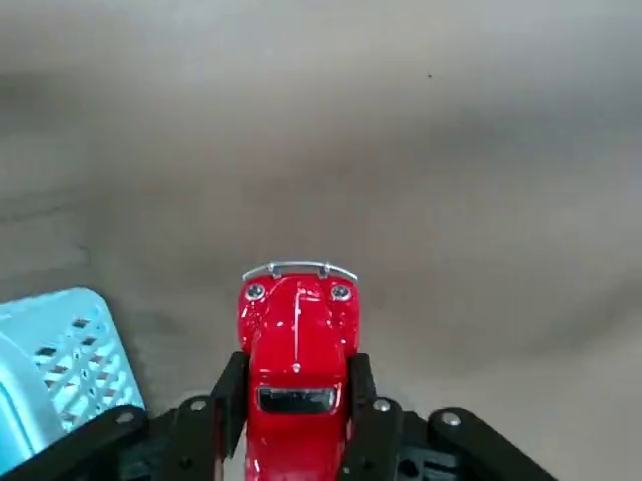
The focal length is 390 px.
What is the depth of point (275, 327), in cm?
13.3
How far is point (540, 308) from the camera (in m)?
0.439
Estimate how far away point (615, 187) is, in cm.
41.2
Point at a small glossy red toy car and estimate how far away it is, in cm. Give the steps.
Pixel: (297, 313)
Edges: (249, 371), (347, 371)
Size in the image = 347 − 249 = 98 px
Actual size ≈ 3.2 cm
Depth = focal length × actual size / size in the image = 390 × 3.2 / 98 = 12.7 cm
